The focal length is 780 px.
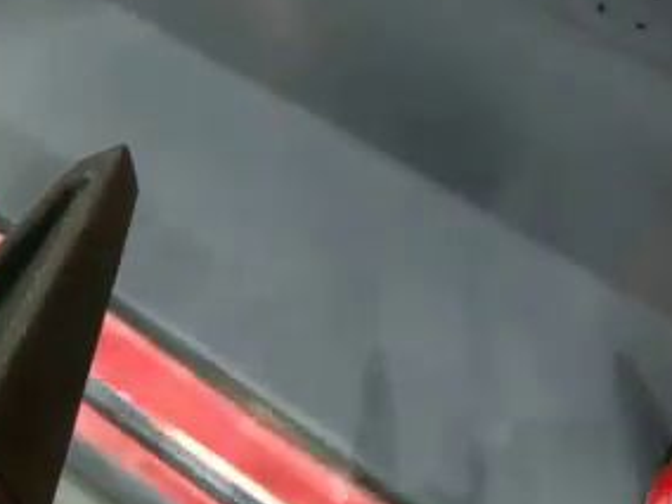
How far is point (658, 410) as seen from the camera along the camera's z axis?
13.06 inches

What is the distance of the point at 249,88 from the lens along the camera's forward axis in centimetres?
41.6

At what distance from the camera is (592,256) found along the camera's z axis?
14.41 inches

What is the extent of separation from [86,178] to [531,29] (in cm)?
38.9

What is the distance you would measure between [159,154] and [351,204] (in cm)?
10.1

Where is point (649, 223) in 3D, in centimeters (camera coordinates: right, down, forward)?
(15.7, -1.4, 37.6)

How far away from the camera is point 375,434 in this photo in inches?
12.92

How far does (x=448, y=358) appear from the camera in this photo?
13.52 inches

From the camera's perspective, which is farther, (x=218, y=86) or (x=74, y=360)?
(x=218, y=86)

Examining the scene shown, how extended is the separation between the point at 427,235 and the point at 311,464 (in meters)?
0.119

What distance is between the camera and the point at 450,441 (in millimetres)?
326

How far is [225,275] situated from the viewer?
1.188 feet

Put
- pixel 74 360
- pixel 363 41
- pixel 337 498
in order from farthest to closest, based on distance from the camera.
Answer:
pixel 363 41 → pixel 337 498 → pixel 74 360

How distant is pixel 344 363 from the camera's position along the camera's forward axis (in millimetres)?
343

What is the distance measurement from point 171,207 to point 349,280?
0.095 meters

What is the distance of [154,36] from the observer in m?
0.434

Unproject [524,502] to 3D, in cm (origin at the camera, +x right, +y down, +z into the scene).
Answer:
(7.7, 10.1, 31.5)

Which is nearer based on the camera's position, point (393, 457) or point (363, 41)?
point (393, 457)

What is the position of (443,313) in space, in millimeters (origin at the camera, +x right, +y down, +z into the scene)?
(50, 28, 353)

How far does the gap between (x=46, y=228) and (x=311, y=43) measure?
354mm

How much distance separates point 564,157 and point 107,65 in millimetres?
252

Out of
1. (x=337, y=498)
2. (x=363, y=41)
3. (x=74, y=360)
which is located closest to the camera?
(x=74, y=360)
